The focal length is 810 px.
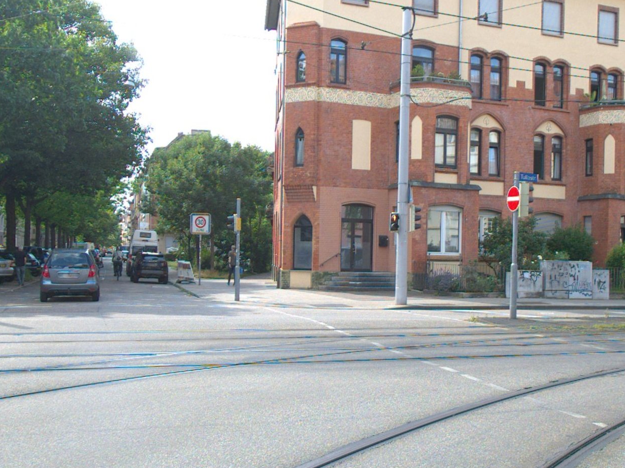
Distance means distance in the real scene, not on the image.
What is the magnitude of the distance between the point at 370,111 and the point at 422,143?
2828 mm

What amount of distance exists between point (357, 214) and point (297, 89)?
8.12 metres

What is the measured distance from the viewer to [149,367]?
35.0ft

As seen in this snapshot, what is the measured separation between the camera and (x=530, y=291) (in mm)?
31197

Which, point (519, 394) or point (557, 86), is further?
point (557, 86)

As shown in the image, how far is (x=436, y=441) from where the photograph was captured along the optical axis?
653 cm

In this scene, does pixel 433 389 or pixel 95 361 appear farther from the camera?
pixel 95 361

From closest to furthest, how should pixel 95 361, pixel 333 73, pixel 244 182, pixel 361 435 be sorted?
pixel 361 435
pixel 95 361
pixel 333 73
pixel 244 182

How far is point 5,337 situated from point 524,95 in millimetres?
30502

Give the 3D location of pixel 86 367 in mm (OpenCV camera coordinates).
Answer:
(-2937, 1654, 10512)

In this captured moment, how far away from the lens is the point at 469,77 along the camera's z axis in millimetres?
37833

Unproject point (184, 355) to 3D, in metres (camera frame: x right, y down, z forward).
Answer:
(-1.92, 1.73, 12.13)

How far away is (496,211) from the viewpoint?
3852 cm

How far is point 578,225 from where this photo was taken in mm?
40023

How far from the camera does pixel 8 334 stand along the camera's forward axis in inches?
578

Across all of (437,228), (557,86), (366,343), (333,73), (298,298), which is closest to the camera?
(366,343)

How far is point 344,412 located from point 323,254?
88.1 ft

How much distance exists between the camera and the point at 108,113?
1616 inches

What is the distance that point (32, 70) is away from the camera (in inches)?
1071

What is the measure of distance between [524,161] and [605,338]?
24.0 meters

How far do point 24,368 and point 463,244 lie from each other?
1063 inches

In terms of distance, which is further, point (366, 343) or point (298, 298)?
point (298, 298)

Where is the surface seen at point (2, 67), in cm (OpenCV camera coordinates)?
(-1015, -519, 2654)
